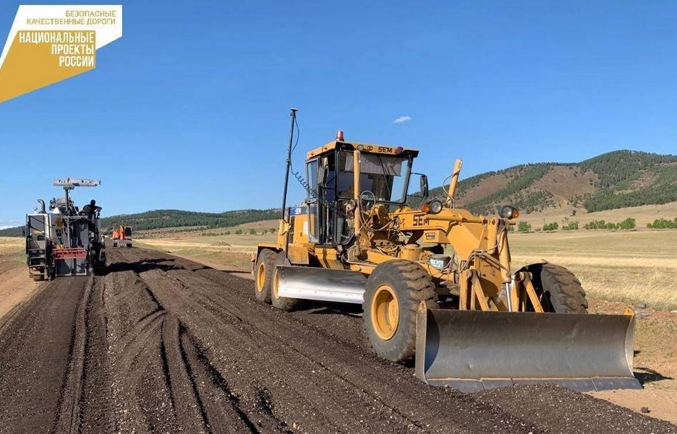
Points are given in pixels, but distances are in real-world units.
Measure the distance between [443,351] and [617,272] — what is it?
17241mm

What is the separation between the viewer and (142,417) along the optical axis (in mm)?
4508

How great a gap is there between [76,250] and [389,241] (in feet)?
46.3

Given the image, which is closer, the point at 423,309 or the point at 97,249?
the point at 423,309

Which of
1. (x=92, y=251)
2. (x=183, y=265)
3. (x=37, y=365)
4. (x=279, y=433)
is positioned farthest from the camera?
(x=183, y=265)

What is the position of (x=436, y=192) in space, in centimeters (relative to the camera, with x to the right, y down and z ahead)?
(168, -42, 905)

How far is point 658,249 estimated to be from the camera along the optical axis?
35780 millimetres

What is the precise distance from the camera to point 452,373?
17.8 ft

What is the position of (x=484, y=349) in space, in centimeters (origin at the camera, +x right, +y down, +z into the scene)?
(154, 140, 555)

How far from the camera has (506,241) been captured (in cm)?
637

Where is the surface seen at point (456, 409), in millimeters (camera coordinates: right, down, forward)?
(1039, 1703, 4646)

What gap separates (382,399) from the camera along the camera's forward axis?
487 centimetres

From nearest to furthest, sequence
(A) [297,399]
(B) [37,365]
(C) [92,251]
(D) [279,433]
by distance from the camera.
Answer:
(D) [279,433], (A) [297,399], (B) [37,365], (C) [92,251]

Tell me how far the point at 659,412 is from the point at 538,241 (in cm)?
4776

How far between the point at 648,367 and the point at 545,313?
8.19ft

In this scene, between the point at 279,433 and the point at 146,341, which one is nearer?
the point at 279,433

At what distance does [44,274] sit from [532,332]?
1740 cm

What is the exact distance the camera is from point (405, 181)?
966 cm

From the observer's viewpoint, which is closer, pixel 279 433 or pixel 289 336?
pixel 279 433

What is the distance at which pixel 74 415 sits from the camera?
15.2 ft

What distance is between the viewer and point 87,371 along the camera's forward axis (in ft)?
19.9

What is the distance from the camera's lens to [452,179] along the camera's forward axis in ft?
27.4

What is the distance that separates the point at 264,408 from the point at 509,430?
2095mm
